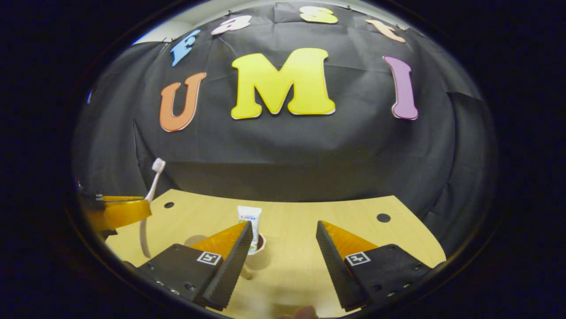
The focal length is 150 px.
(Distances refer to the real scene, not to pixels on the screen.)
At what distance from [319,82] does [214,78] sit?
0.378 meters

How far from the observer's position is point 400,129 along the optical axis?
366 mm

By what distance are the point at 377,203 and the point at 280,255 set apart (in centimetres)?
42.6

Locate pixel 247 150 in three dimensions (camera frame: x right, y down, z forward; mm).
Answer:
(-111, -89, 483)

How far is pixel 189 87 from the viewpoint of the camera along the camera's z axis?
41.2cm

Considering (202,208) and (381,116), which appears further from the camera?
(202,208)

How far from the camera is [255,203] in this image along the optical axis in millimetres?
544

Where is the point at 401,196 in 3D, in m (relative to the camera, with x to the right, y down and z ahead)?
(0.546, 0.118, 0.481)

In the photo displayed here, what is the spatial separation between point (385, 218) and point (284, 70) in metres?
0.648

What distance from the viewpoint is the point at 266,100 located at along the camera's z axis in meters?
0.413

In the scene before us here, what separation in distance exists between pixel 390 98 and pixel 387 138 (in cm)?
17.0

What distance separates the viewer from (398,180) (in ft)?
1.480

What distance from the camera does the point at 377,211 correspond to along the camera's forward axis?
1.386ft

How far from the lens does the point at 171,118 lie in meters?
0.470

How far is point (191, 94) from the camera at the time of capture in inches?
16.71

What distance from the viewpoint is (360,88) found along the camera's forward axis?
346 mm

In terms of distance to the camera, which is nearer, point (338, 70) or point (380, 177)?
point (338, 70)

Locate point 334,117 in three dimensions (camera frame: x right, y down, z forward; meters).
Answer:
(0.169, -0.198, 0.401)

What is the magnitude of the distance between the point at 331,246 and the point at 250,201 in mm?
496

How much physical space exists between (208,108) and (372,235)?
28.51 inches
